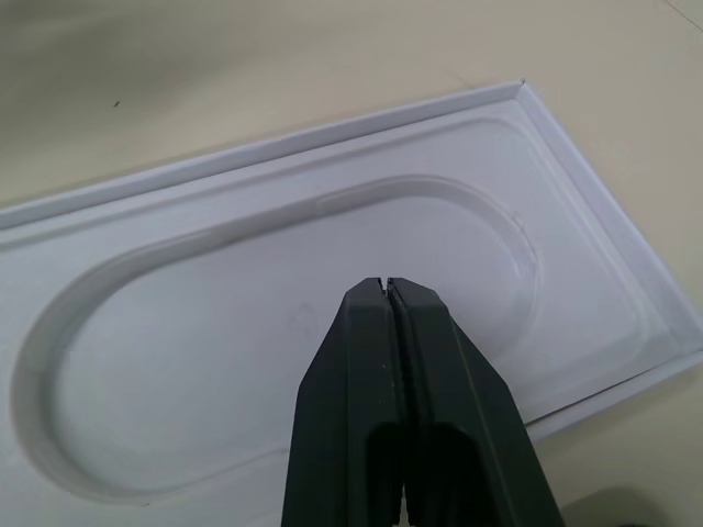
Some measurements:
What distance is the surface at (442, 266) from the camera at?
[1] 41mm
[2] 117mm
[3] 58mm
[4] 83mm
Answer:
2
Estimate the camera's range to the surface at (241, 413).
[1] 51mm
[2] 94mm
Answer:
2
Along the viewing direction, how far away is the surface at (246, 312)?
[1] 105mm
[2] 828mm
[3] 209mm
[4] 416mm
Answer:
1
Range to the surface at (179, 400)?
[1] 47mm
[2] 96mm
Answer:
2
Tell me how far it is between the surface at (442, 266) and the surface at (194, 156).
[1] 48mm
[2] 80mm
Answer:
2
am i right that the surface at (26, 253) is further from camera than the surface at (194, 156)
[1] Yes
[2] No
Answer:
2
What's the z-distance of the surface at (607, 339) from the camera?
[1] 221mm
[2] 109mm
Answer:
2
